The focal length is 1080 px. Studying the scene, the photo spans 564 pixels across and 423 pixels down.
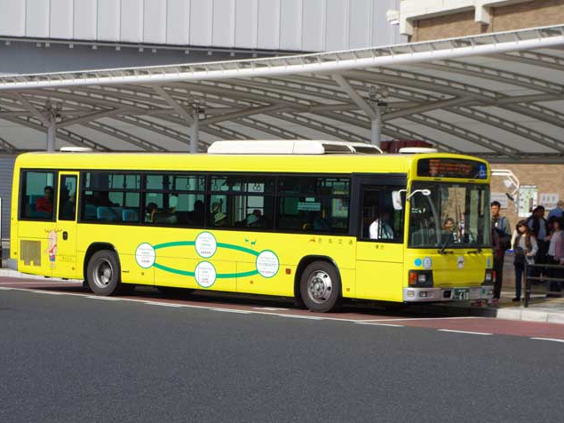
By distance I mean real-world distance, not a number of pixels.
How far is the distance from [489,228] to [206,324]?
5.87 m

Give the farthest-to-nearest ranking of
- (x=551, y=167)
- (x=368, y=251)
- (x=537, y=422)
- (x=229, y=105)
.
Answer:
(x=551, y=167) > (x=229, y=105) > (x=368, y=251) > (x=537, y=422)

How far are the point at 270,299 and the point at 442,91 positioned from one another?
579 centimetres

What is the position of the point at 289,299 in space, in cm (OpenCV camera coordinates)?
(15, 186, 2266)

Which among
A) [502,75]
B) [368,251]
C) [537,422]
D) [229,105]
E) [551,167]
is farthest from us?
[551,167]

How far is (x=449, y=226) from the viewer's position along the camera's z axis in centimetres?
1843

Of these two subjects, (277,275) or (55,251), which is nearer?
(277,275)

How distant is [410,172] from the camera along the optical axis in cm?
1798

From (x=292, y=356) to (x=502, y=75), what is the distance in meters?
11.1

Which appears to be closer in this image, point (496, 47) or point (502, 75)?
point (496, 47)

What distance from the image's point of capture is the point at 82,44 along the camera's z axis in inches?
1692

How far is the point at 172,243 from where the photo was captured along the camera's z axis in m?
21.2

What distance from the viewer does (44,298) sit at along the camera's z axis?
21313 millimetres

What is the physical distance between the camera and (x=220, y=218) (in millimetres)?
20486

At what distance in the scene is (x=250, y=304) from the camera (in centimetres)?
2159

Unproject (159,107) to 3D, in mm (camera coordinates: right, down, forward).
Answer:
(-3446, -2909, 30268)

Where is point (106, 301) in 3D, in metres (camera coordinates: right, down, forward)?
(-3.39, 1.74, 20.77)

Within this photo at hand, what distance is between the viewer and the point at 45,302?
20082 millimetres

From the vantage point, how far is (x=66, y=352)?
41.2ft

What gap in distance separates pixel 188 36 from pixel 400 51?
2584 cm

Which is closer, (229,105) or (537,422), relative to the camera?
(537,422)

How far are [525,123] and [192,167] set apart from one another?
397 inches

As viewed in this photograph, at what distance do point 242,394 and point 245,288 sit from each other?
33.2 feet
